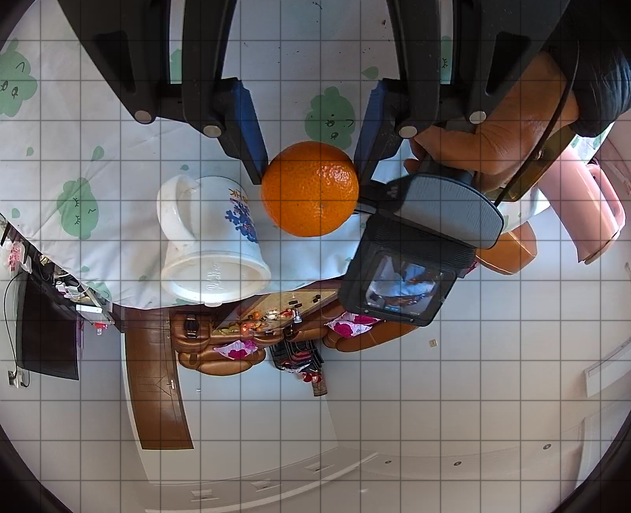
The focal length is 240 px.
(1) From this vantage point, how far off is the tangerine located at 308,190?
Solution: 10.0 centimetres.
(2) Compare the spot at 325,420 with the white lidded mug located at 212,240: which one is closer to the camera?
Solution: The white lidded mug located at 212,240.
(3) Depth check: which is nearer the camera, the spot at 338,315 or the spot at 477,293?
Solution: The spot at 477,293.
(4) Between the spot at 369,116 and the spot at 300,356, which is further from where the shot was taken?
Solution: The spot at 300,356.
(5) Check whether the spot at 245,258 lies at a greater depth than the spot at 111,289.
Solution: No.
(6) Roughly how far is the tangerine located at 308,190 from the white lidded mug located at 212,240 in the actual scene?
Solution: 10.4 centimetres.
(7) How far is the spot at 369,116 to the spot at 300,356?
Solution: 406.4 centimetres.
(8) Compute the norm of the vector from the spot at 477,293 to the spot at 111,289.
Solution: 287.3 centimetres.
